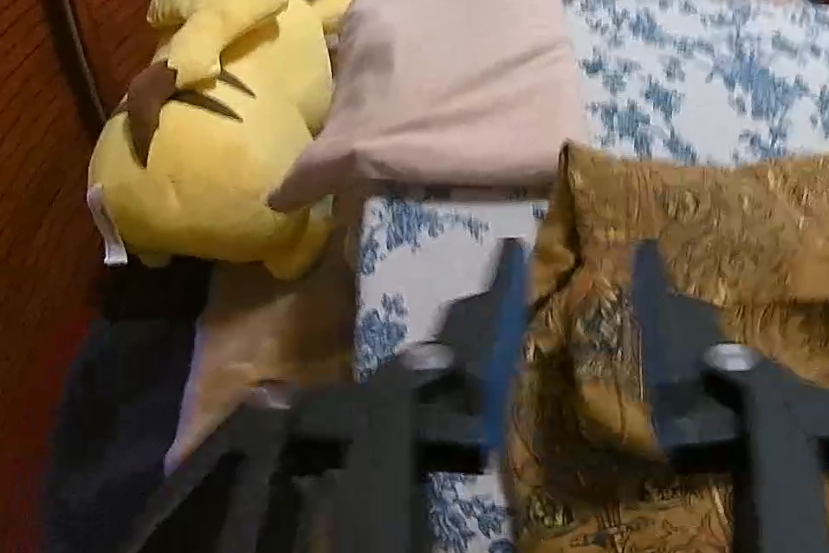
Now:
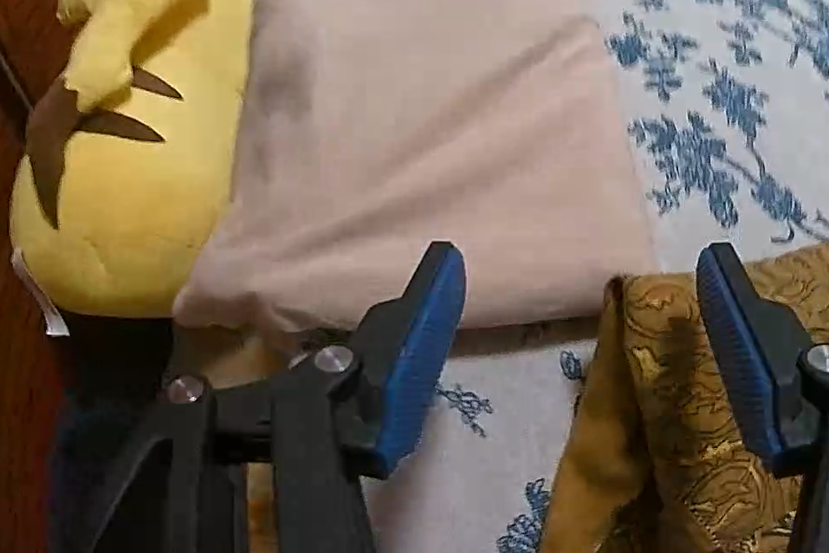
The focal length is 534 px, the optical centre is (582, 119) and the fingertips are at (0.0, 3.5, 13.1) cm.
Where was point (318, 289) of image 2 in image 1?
[395, 150]
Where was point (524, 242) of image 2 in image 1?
[516, 142]
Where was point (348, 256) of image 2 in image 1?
[413, 136]
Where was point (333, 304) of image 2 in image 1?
[402, 159]
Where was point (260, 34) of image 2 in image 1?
[356, 30]
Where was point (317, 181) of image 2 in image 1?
[394, 104]
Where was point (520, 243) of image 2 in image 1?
[513, 142]
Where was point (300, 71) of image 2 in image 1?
[385, 51]
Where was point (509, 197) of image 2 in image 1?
[510, 120]
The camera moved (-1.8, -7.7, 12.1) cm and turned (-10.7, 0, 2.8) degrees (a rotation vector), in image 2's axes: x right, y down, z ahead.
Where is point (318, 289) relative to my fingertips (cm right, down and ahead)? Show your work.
Same point in image 1: (395, 150)
Lens distortion: large, but it has little effect on this depth
Without the rotation = (395, 150) rotated by (10.7, 0, -2.8) degrees = (393, 59)
Disparity in y = 59 - 289 = -230 px
Pixels from centre = 59 - 119 = -60 px
Depth = (focal length * move down - pixels from centre * move ahead) / disparity = (534 * (-7.7) - (-60) * 12.1) / (-230) = (-4111.8 - (-726)) / (-230) = -3385.8 / (-230) = 14.7 cm
Right of the camera: about -8.3 cm
Down from the camera: about 5.3 cm
Offset = (right, down, depth) - fingertips = (-8.3, 5.3, 14.7) - (0.0, 3.5, 13.1) = (-8.3, 1.8, 1.6) cm
Between the fingers? no
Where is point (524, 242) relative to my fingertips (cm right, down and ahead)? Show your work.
Same point in image 1: (516, 142)
Lens distortion: small
Without the rotation = (516, 142) rotated by (10.7, 0, -2.8) degrees = (514, 45)
Disparity in y = 45 - 242 = -197 px
Pixels from centre = 45 - 119 = -74 px
Depth = (focal length * move down - pixels from centre * move ahead) / disparity = (534 * (-7.7) - (-74) * 12.1) / (-197) = (-4111.8 - (-895.4)) / (-197) = -3216.4 / (-197) = 16.3 cm
Right of the camera = (x - centre x) * depth / focal length = (524 - 582) * 16.3 / 534 = -1.8 cm
Down from the camera = (y - centre y) * depth / focal length = (242 - 119) * 16.3 / 534 = 3.8 cm
Offset = (right, down, depth) - fingertips = (-1.8, 3.8, 16.3) - (0.0, 3.5, 13.1) = (-1.8, 0.3, 3.2) cm
Between the fingers? no
